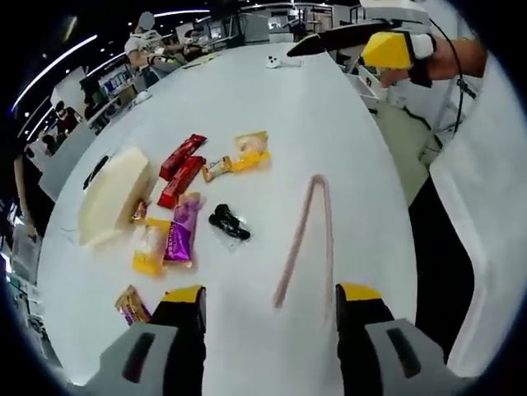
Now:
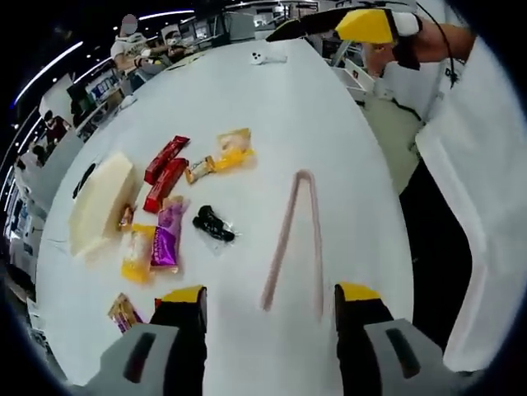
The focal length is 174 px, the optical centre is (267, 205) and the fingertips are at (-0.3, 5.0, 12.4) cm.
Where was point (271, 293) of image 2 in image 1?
[283, 292]
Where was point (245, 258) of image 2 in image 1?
[259, 257]
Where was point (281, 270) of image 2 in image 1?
[294, 270]
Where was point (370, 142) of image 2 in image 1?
[383, 150]
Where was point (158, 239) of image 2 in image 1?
[173, 234]
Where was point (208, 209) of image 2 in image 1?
[225, 207]
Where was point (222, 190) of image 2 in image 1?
[239, 190]
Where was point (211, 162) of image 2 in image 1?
[228, 163]
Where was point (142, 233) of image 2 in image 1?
[157, 227]
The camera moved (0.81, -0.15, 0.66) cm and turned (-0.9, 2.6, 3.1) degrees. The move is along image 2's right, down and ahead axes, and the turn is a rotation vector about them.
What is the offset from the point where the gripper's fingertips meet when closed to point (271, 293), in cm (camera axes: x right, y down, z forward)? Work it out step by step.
In image 1: (283, 292)
Lens distortion: small
With the camera's turn undone = (283, 292) rotated by (0.9, -2.6, -3.1) degrees = (280, 288)
Disparity in x = 280 − 271 = 9 px, too small to triangulate
Estimated depth ≈ 13.7 cm
Right of the camera ≈ 0.3 cm
Down from the camera ≈ 7.6 cm
Offset = (right, down, depth) − fingertips = (0.3, 7.6, 13.7) − (-0.3, 5.0, 12.4) = (0.6, 2.6, 1.3) cm
Would closing now pinch that exact spot? no
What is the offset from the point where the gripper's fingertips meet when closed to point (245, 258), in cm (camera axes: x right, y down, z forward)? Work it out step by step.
In image 1: (259, 257)
Lens distortion: small
With the camera's turn undone = (259, 257) rotated by (0.9, -2.6, -3.1) degrees = (254, 255)
Disparity in x = 254 − 245 = 9 px, too small to triangulate
Estimated depth ≈ 15.5 cm
Right of the camera ≈ -2.0 cm
Down from the camera ≈ 4.9 cm
Offset = (right, down, depth) − fingertips = (-2.0, 4.9, 15.5) − (-0.3, 5.0, 12.4) = (-1.7, -0.1, 3.1) cm
Would closing now pinch that exact spot? no
